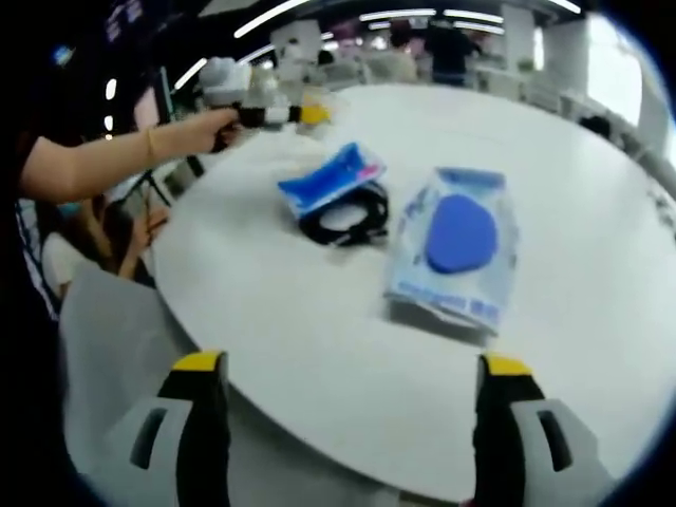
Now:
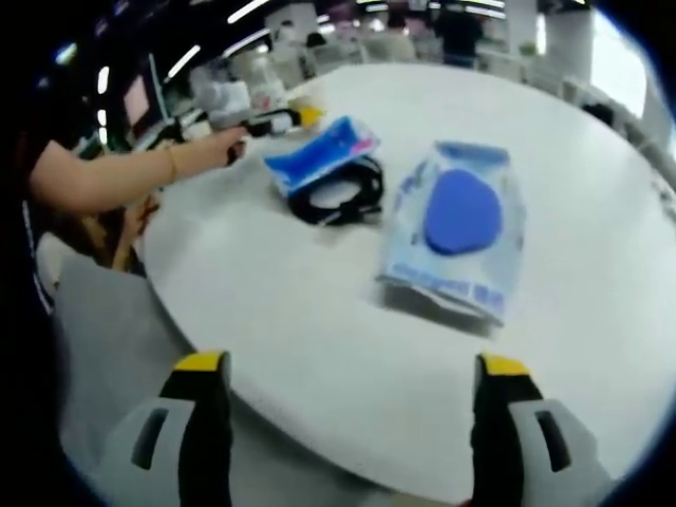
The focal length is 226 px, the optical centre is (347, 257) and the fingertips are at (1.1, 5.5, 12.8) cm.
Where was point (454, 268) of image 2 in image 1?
[453, 285]
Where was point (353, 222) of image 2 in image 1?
[361, 243]
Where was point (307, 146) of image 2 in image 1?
[318, 171]
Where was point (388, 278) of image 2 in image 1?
[393, 294]
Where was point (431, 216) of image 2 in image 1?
[432, 237]
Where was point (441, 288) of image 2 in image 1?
[441, 303]
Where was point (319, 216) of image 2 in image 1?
[330, 237]
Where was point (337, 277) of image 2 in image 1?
[346, 294]
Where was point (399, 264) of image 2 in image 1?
[403, 282]
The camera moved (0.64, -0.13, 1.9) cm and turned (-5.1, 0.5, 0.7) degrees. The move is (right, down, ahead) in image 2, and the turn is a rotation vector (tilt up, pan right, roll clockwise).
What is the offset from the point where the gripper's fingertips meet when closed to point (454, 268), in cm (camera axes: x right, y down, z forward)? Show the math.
In image 1: (453, 285)
Lens distortion: small
With the camera's turn undone = (453, 285) rotated by (5.1, -0.5, -0.7) degrees = (450, 263)
Parallax in y = 263 - 268 = -5 px, too small to triangulate
Estimated depth: about 16.7 cm
Right of the camera: about 8.7 cm
Down from the camera: about 0.9 cm
From the fingertips = (right, down, depth) - fingertips = (8.7, 0.9, 16.7) - (1.1, 5.5, 12.8) = (7.6, -4.6, 3.9) cm
Between the fingers? no
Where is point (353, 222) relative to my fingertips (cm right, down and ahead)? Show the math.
In image 1: (361, 243)
Lens distortion: small
With the camera's turn undone = (361, 243) rotated by (5.1, -0.5, -0.7) degrees = (359, 222)
Parallax in x = 359 - 353 = 6 px, too small to triangulate
Estimated depth: about 22.3 cm
Right of the camera = (x - centre x) * depth / focal length = (353 - 347) * 22.3 / 226 = 0.6 cm
Down from the camera = (y - centre y) * depth / focal length = (222 - 257) * 22.3 / 226 = -3.5 cm
From the fingertips = (right, down, depth) - fingertips = (0.6, -3.5, 22.3) - (1.1, 5.5, 12.8) = (-0.5, -9.0, 9.5) cm
Between the fingers? no
